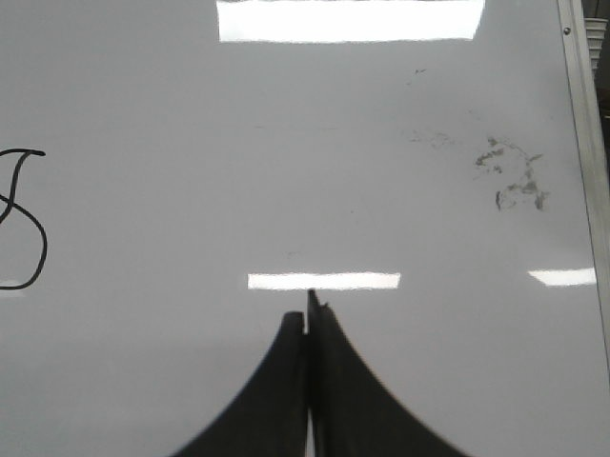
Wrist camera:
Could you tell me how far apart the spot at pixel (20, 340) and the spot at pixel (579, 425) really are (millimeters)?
About 389 mm.
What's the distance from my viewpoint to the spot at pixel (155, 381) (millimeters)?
Approximately 325 mm.
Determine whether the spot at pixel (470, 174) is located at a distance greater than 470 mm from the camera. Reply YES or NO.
NO
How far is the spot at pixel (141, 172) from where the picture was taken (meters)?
I'd say 0.355 m.
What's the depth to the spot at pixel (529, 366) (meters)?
I'd estimate 0.331 m.
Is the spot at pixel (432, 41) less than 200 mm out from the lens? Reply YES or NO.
NO
